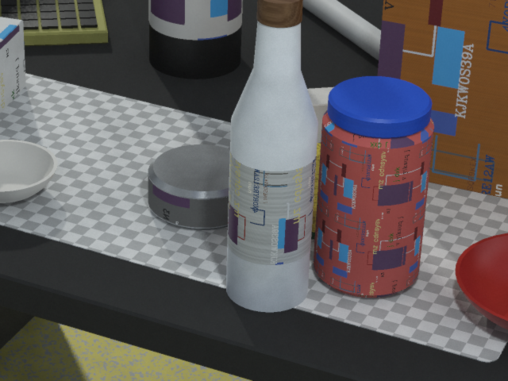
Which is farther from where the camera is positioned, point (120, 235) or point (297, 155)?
point (120, 235)

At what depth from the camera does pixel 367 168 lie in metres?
1.042

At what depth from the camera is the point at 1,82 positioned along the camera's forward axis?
1.327 metres

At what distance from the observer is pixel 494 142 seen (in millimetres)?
1214

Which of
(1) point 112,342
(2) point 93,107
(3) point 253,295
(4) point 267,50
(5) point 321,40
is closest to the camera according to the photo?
(4) point 267,50

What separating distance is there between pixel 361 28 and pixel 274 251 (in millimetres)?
471

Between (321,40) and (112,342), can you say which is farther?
(112,342)

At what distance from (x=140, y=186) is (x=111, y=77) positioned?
0.211 m

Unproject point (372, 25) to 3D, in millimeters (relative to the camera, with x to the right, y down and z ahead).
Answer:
(116, -161, 1476)

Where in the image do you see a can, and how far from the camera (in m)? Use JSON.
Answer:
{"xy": [190, 186], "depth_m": 1.163}

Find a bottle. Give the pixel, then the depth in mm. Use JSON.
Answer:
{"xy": [272, 170], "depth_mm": 1022}

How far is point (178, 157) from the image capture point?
120.3 cm

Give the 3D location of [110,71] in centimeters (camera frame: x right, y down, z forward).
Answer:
(-13.5, -11.3, 142.3)

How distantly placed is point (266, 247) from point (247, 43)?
0.474 m

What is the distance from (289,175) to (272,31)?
0.102 metres

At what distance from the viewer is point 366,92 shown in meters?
1.063

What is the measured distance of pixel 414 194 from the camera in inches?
41.83

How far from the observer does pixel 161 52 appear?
141.3 centimetres

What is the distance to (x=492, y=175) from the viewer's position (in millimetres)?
1229
